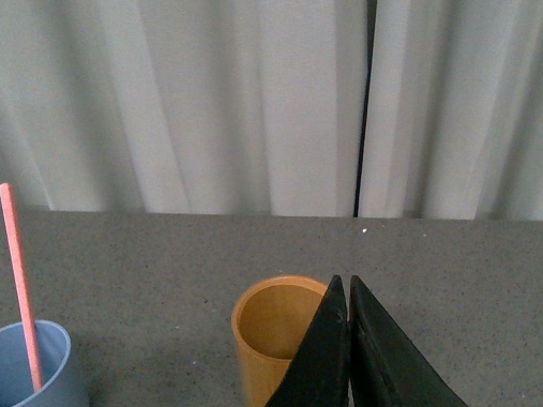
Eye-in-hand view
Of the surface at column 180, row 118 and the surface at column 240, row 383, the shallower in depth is the surface at column 240, row 383.
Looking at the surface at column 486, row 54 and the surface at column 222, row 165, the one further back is the surface at column 222, row 165.
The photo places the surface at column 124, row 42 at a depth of 502 millimetres.
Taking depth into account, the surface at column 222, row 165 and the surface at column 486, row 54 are 360 millimetres apart.
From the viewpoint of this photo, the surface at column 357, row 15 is 464 millimetres away.
